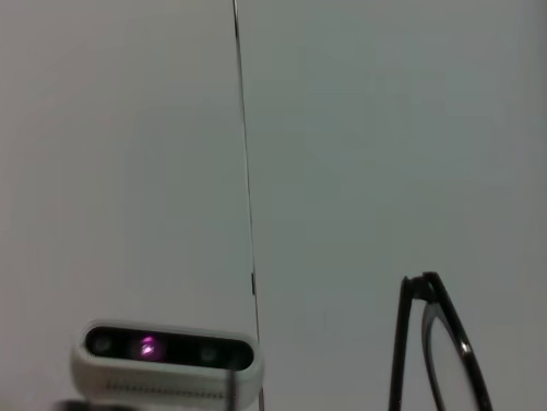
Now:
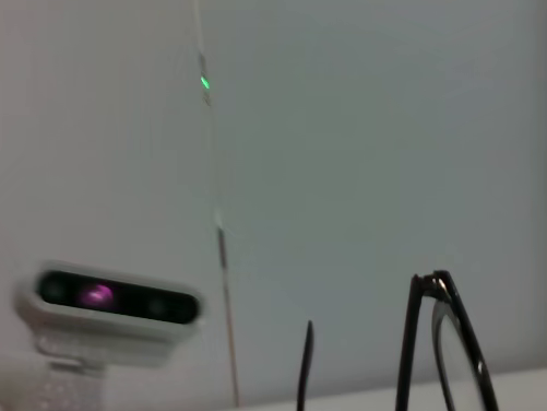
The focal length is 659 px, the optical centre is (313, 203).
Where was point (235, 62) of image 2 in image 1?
[278, 223]
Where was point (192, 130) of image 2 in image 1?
[236, 287]
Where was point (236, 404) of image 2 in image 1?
out of view
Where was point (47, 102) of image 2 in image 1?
[102, 262]
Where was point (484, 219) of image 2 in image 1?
[529, 378]
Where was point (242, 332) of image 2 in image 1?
out of view
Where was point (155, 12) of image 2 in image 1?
[207, 180]
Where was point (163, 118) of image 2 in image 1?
[209, 276]
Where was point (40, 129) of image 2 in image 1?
[94, 288]
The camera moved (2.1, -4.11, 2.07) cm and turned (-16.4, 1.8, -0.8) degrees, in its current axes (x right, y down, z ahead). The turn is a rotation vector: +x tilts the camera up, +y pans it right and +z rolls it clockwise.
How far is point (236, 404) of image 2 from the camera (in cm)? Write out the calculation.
Match in image 1: out of view, so can't triangulate
Estimated depth: about 78.6 cm
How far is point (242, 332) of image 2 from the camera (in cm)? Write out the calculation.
Match in image 1: out of view, so can't triangulate
Estimated depth: about 76.9 cm
